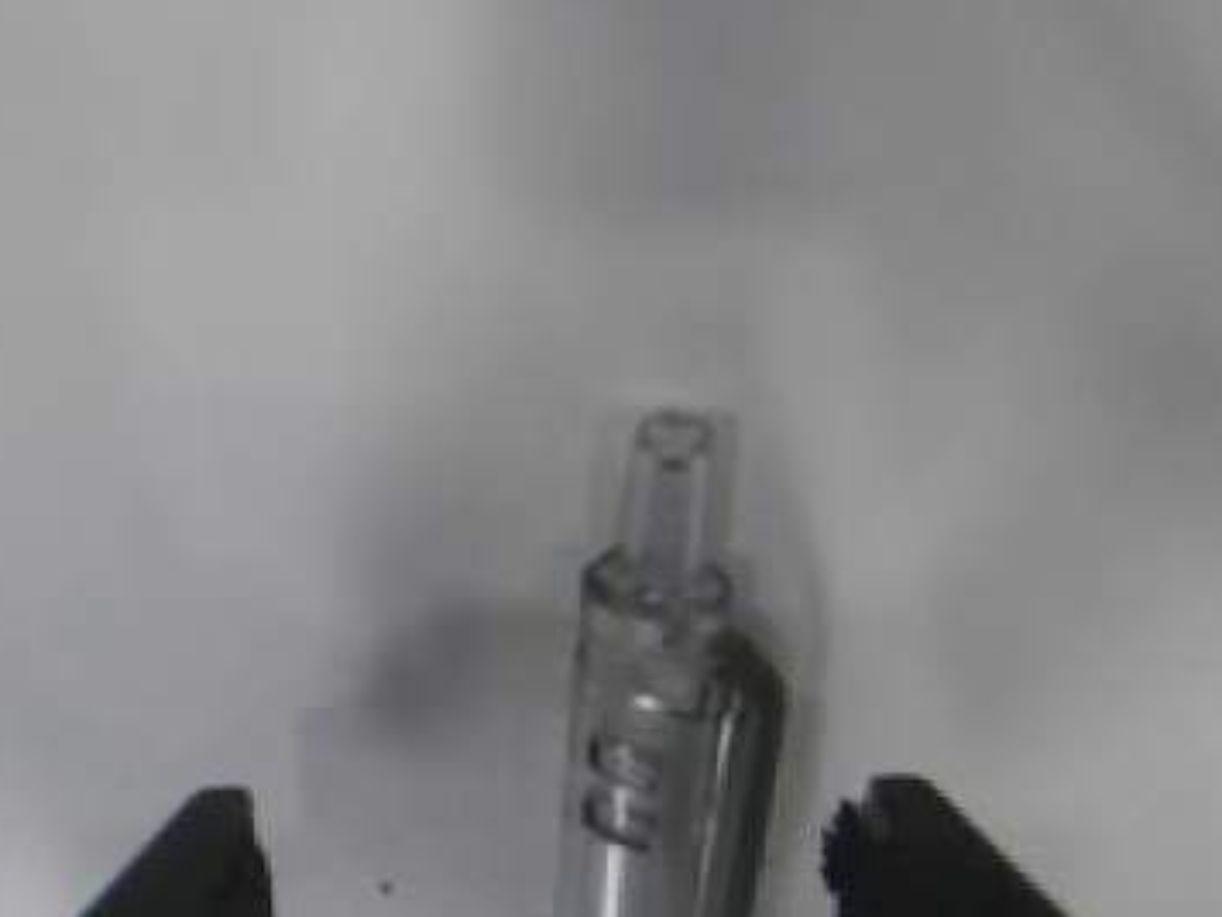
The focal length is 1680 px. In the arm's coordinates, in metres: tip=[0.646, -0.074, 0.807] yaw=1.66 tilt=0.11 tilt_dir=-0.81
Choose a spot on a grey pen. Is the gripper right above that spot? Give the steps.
Grey pen: at (677, 698)
Spot straight below the gripper: (547, 784)
Error right in the image ≈ 0.010 m
Error up in the image ≈ 0.008 m
Image right, in the arm's axes = (cos(yaw), sin(yaw)) = (cos(1.66), sin(1.66)) = (-0.089, 0.996)
Image up, in the arm's axes = (-sin(yaw), cos(yaw)) = (-0.996, -0.089)
Move = error right × image right + error up × image up = 0.010 × (-0.089, 0.996) + 0.008 × (-0.996, -0.089) = (-0.009, 0.009) m
Goal = tip + move = (0.646, -0.074) + (-0.009, 0.009) = (0.637, -0.065) m
Distance to move = √((-0.009)² + 0.009²) = 0.013 m
Lined up (within 0.02 m)? 0.013 < 0.02, so yes
